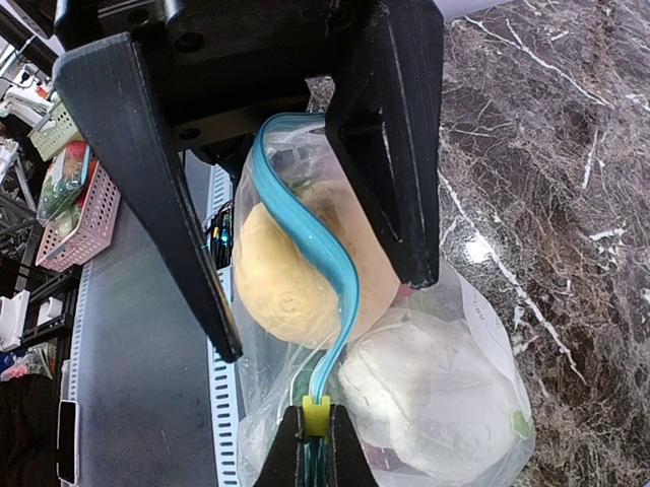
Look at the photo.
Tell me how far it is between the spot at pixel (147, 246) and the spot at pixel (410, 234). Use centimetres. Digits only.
53.5
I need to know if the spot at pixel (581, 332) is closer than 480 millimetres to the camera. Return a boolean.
True
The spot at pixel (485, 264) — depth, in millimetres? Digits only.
293
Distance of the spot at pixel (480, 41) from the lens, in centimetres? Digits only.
41.1
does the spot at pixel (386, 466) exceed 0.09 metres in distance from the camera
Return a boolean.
True
